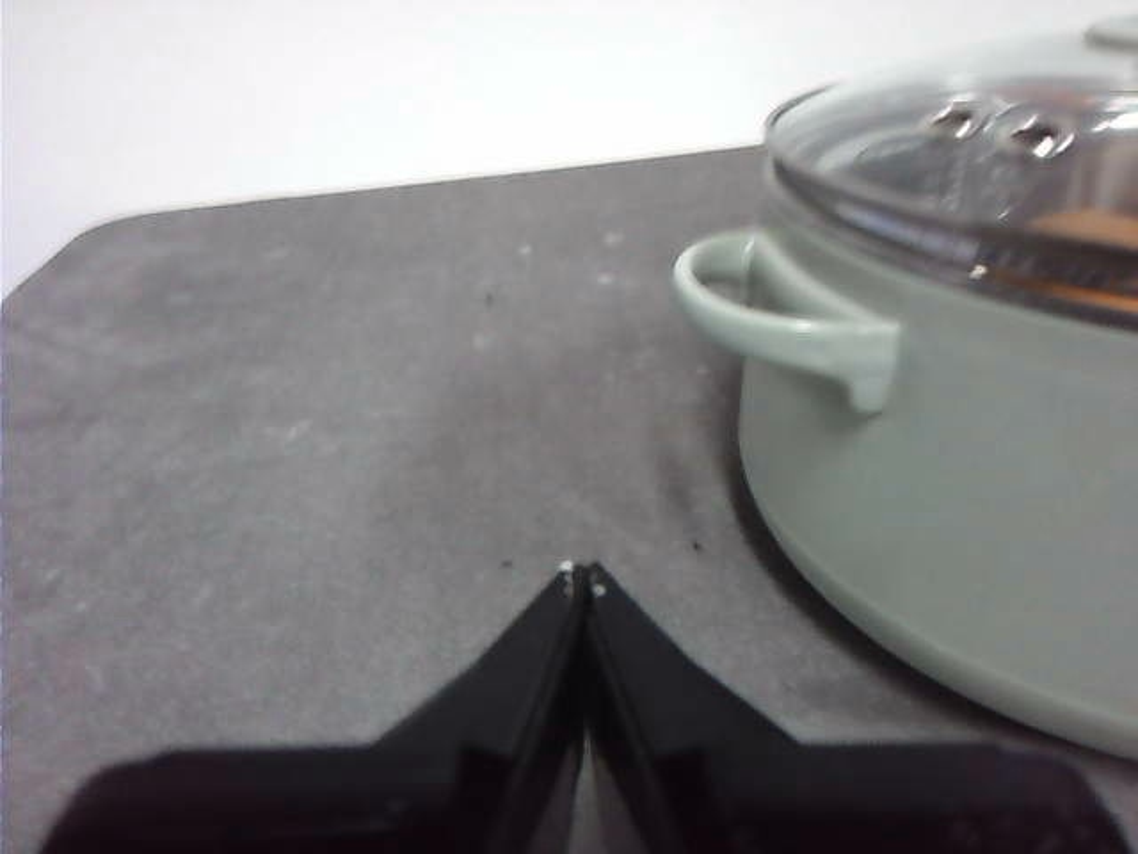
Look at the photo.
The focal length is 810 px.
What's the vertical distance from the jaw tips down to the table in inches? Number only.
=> 4.5
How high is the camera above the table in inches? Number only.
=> 8.3
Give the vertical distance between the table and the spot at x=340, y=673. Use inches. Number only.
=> 0.0
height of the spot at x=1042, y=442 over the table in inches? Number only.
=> 4.1
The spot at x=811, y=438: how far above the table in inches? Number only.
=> 3.0
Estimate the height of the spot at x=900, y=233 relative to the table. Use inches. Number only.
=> 5.4
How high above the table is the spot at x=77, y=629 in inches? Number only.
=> 0.0
